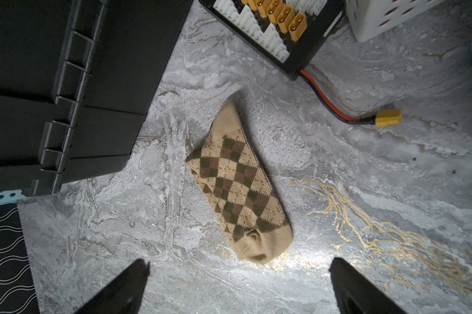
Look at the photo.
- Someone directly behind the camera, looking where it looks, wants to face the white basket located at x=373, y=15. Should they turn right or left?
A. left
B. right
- B
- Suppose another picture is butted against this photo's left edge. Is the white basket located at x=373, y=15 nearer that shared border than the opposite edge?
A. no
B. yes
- A
